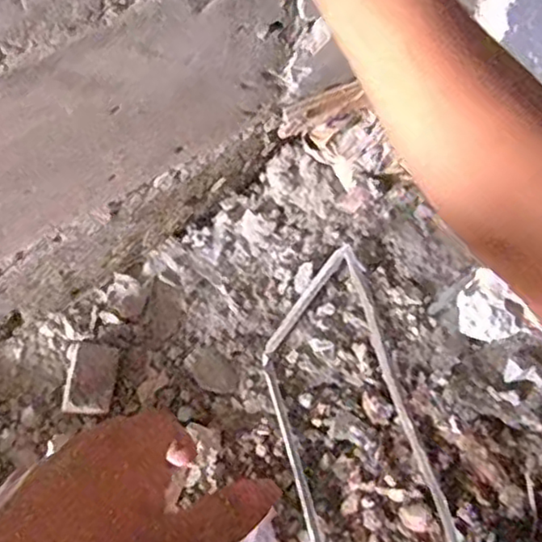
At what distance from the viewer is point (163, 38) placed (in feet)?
1.421

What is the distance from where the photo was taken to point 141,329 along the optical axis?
68.0 centimetres

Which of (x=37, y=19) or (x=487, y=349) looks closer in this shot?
(x=37, y=19)

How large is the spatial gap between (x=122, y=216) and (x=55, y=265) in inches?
3.12

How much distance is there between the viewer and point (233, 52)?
1.631 feet

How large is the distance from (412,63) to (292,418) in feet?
1.466

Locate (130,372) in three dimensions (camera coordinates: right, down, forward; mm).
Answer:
(-145, 103, 661)

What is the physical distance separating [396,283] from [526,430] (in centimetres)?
19.0

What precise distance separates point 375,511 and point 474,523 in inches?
3.61

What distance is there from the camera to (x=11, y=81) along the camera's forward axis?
1.256ft

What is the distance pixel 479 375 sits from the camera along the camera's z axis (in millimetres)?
678

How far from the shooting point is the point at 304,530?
0.631 meters

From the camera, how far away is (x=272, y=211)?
2.315 feet

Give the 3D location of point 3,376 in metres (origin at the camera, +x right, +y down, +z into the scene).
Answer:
(-0.275, 0.107, 0.652)

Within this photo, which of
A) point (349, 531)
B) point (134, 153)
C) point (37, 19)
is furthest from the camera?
point (349, 531)

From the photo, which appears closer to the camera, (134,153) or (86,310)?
(134,153)

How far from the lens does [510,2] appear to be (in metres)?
0.577

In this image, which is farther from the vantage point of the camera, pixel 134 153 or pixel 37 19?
pixel 134 153

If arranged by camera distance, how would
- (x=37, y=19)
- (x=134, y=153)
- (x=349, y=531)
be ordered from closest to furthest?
(x=37, y=19) → (x=134, y=153) → (x=349, y=531)

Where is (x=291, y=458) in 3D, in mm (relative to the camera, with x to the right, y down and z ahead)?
(18, 183, 650)

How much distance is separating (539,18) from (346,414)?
40.9cm

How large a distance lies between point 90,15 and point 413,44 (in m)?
0.209

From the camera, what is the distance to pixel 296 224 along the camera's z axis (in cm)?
72.5
